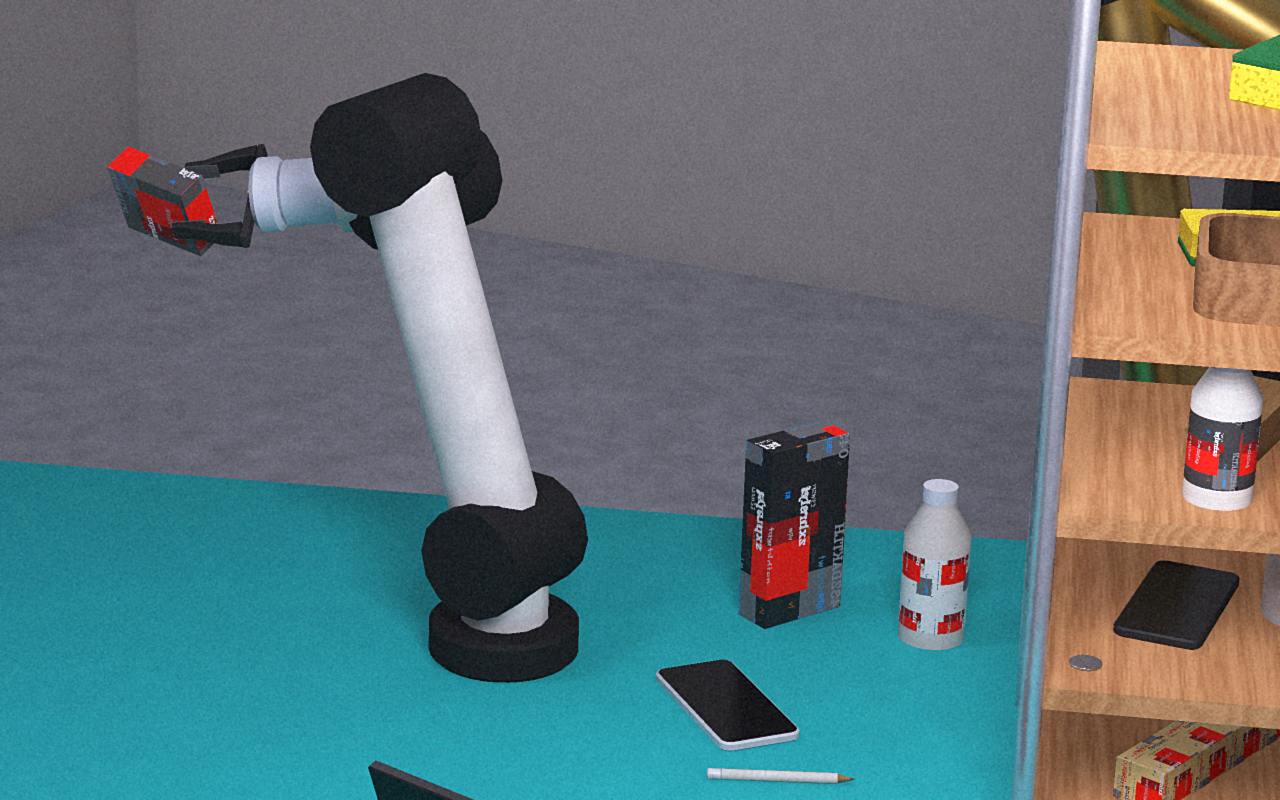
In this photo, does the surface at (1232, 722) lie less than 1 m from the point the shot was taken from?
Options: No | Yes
No
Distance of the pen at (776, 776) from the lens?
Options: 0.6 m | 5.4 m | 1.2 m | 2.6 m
2.6 m
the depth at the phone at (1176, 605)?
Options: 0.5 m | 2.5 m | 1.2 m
2.5 m
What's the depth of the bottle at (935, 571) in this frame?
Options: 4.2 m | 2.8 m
2.8 m
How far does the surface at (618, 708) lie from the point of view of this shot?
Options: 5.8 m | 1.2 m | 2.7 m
2.7 m
